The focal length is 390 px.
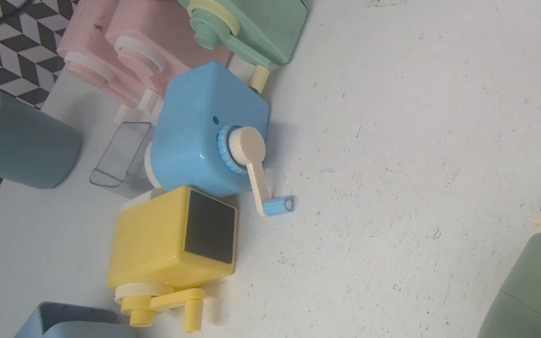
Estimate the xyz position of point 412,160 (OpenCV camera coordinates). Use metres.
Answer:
(0.089, -0.006, 0.230)

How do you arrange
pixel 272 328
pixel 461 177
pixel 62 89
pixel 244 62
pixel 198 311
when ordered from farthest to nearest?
pixel 62 89 > pixel 244 62 > pixel 198 311 > pixel 272 328 > pixel 461 177

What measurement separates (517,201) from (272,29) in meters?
0.23

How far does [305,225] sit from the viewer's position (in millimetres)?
261

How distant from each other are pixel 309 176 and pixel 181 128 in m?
0.09

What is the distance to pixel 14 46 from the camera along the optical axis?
671mm

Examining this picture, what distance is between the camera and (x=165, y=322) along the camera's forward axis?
309mm

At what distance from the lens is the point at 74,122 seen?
560 millimetres

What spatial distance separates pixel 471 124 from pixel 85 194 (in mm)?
395

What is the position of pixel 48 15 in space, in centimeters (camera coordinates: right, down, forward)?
(-29.8, -20.1, 69.4)

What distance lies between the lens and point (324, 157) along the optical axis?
0.904ft

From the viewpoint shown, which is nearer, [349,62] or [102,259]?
[349,62]

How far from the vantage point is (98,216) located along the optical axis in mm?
434

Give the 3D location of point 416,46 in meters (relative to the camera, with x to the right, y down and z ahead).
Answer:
(0.104, -0.082, 0.266)

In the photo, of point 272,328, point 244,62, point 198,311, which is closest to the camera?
point 272,328

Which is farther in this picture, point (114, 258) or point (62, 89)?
point (62, 89)

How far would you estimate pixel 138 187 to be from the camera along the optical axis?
389mm

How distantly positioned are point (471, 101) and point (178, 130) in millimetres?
199

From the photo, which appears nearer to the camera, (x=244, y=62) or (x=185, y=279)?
(x=185, y=279)

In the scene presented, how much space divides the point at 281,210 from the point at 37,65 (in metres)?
0.55

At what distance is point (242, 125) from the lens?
30.1cm

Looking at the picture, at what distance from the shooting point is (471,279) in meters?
0.18
